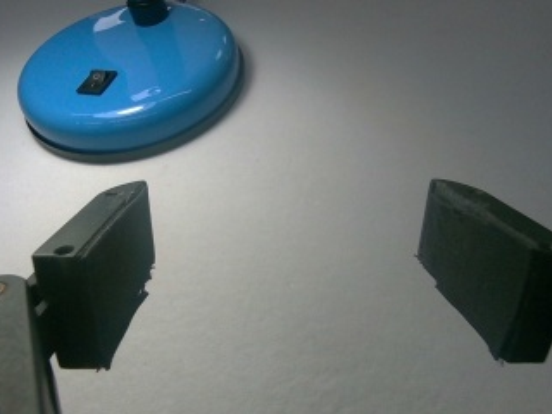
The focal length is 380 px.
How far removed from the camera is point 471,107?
0.706ft

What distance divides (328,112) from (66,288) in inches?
7.16

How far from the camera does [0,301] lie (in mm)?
60

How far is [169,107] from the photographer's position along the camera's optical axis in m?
0.200

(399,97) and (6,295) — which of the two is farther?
(399,97)

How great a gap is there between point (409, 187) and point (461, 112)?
6.5cm

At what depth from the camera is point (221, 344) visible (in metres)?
0.142

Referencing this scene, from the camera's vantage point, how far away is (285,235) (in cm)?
17.0

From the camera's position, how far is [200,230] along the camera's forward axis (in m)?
0.174

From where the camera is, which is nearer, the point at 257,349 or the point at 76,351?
the point at 76,351

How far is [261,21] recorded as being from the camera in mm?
287

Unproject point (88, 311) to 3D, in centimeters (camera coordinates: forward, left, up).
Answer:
(6.7, 3.4, -1.9)

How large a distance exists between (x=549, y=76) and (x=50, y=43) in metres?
0.310

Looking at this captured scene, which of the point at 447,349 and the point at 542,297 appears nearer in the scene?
the point at 542,297

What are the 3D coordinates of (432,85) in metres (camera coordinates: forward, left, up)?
(0.229, -0.094, 0.073)

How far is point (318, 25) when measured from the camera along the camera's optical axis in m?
0.279

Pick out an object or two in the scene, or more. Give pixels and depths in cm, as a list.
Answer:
- black rocker switch (95,81): 20.8 cm

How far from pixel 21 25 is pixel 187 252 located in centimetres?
29.3
